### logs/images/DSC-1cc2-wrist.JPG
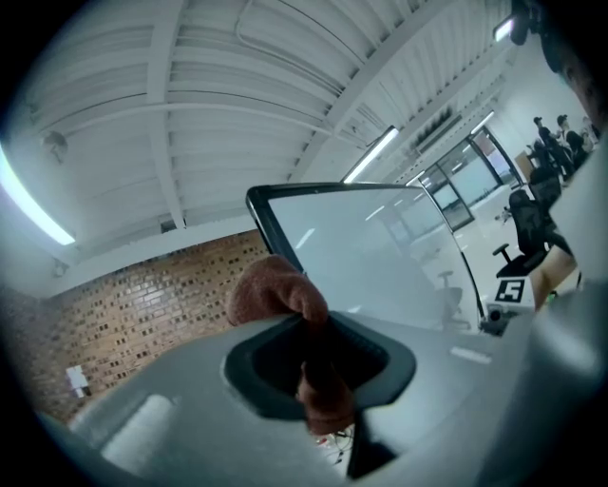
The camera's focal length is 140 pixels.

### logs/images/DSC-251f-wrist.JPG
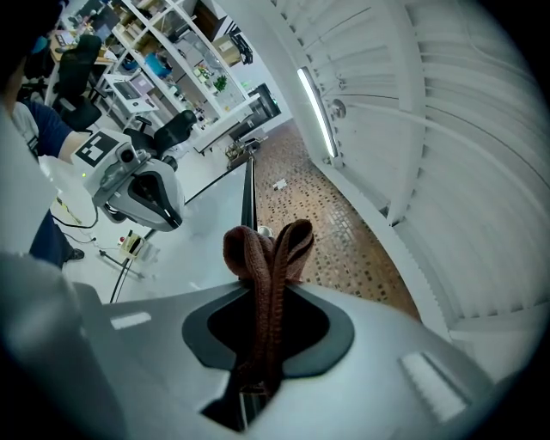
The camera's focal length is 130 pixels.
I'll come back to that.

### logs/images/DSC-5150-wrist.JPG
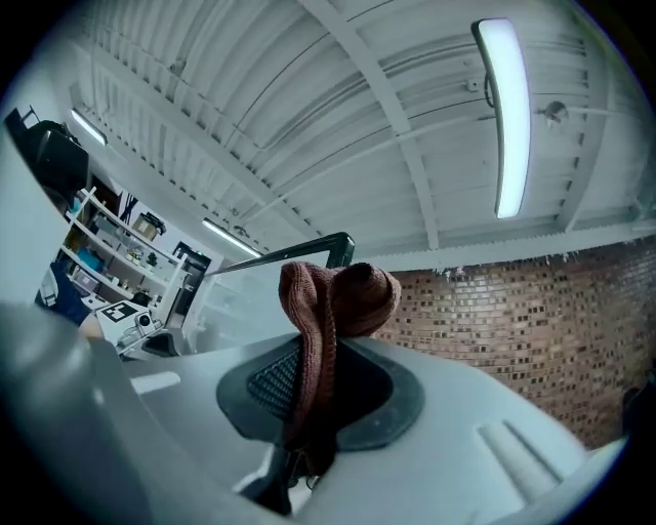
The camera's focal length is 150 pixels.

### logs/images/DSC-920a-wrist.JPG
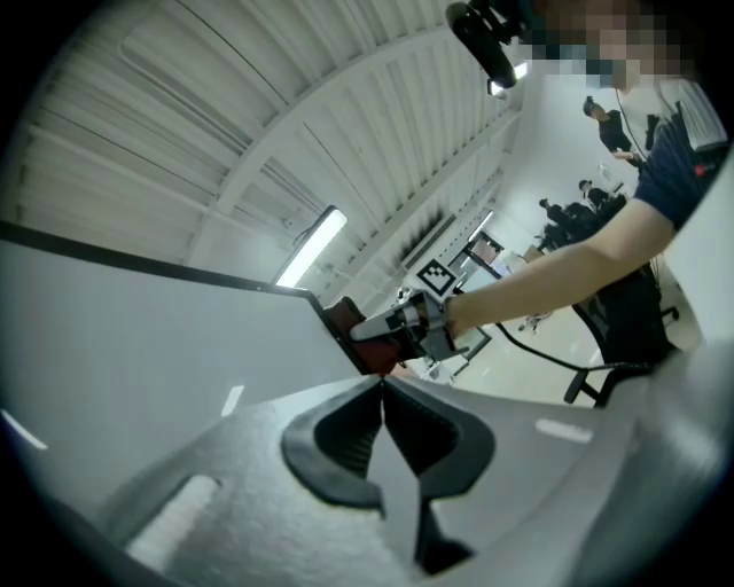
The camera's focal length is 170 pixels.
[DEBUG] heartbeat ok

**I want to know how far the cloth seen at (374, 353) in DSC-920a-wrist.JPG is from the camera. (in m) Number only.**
0.23

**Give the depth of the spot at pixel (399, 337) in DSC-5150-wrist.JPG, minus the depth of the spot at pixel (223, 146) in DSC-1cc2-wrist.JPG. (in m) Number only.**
0.35

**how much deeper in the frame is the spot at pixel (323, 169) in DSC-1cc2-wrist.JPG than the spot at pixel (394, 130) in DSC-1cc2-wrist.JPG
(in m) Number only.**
0.76

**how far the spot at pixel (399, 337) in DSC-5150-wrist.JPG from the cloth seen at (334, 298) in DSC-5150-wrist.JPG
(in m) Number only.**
1.61

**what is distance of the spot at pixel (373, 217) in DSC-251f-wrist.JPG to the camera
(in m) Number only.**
1.40

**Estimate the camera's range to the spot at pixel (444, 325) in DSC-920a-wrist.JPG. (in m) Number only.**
0.23

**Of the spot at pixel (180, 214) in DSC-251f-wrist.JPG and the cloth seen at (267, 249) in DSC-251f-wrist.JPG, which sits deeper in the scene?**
spot at pixel (180, 214) in DSC-251f-wrist.JPG

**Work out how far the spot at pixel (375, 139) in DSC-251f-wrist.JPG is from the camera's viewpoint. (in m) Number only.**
1.06

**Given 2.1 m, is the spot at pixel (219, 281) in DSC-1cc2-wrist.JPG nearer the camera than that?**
Yes.

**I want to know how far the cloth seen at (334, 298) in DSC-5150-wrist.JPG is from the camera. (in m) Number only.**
0.10

